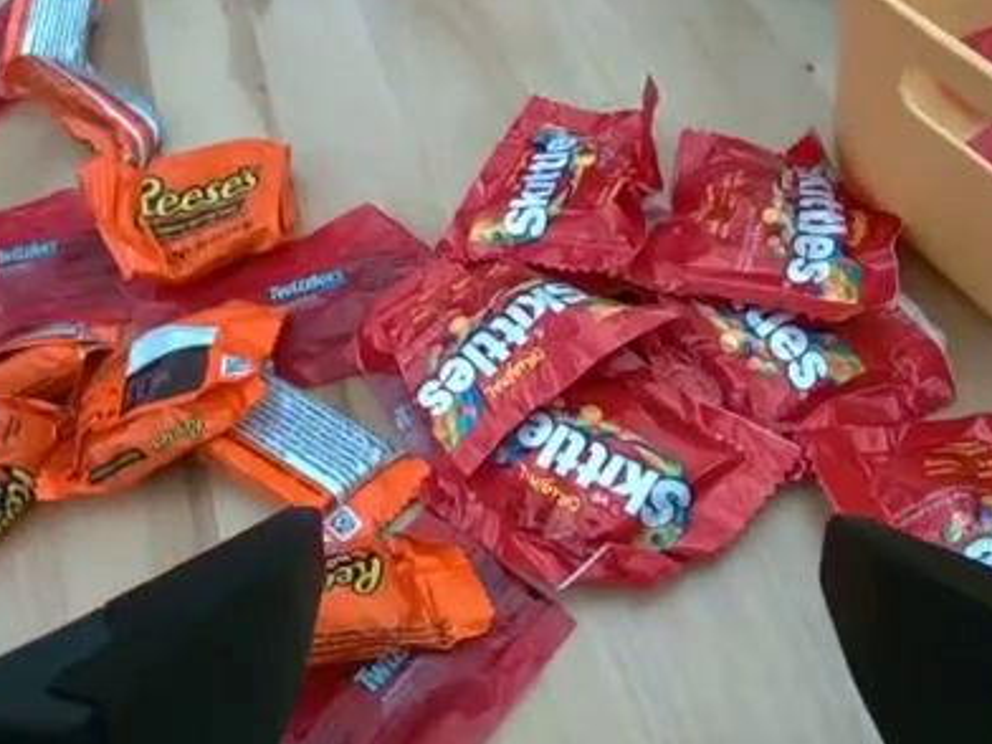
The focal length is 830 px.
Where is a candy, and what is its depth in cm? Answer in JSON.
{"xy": [550, 213], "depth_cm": 25.6}
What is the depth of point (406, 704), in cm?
19.9
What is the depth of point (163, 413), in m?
0.229
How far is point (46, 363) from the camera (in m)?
0.252
